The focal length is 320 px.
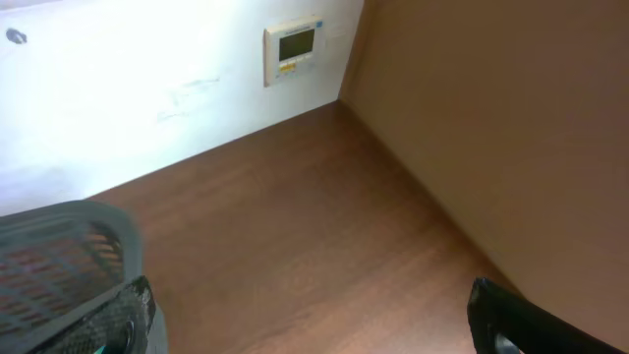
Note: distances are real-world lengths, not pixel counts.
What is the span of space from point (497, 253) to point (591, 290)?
0.152 m

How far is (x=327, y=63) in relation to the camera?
749 mm

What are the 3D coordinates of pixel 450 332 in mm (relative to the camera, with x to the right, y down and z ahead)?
(251, 282, 571)

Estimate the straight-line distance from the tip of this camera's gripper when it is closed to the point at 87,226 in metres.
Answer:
0.339

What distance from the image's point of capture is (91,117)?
516 mm

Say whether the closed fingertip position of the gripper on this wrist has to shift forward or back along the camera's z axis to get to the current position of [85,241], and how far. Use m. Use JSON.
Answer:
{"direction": "forward", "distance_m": 0.261}

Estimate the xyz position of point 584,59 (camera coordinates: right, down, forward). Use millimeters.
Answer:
(358, -153, 415)

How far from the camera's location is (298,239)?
25.05 inches

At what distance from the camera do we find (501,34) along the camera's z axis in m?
0.487

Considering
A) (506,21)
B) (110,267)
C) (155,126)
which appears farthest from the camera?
(155,126)

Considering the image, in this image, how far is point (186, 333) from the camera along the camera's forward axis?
521 millimetres

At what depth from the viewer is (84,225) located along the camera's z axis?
1.096 feet

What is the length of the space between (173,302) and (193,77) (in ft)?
1.296

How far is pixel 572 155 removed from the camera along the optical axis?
18.38 inches

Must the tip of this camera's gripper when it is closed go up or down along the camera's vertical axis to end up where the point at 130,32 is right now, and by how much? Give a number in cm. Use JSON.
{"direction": "up", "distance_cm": 24.0}

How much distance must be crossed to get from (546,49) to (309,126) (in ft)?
1.652

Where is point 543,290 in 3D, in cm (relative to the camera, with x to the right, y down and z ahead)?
(43.1, 21.3, 58.8)

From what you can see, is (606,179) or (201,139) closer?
(606,179)

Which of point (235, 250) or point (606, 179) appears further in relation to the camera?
point (235, 250)

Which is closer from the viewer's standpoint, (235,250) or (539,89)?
(539,89)

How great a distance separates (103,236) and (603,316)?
741 mm

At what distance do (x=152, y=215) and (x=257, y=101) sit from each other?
0.322 meters

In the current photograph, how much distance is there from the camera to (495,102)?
535mm

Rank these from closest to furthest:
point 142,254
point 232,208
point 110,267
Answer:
point 142,254, point 110,267, point 232,208

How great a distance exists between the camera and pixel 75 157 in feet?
1.819

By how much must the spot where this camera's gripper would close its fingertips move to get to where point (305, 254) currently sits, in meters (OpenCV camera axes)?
(-0.012, 0.116, 0.526)

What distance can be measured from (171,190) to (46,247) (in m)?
0.330
